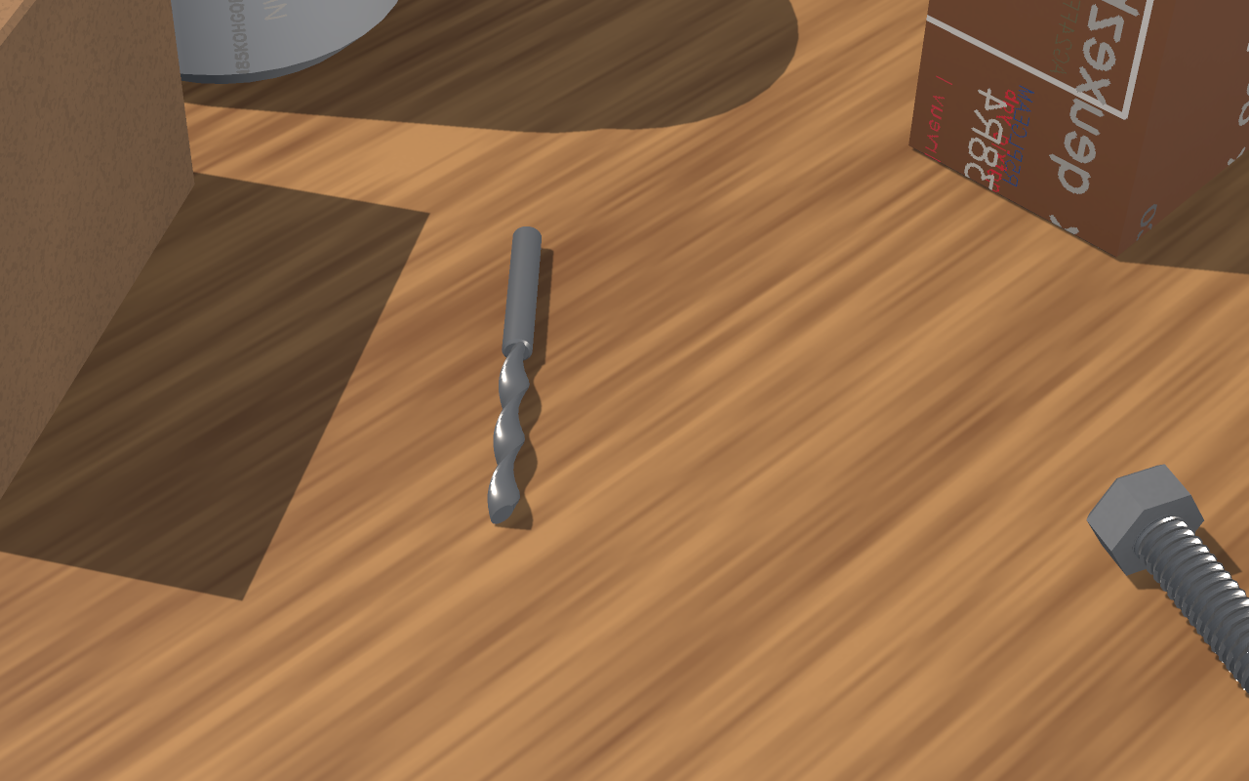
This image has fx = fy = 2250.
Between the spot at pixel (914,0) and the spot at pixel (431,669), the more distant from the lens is the spot at pixel (914,0).
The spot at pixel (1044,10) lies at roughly 33 cm from the camera.
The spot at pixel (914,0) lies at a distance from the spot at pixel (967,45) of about 5 cm.
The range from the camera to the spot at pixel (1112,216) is 34 cm.
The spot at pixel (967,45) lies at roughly 34 cm from the camera.
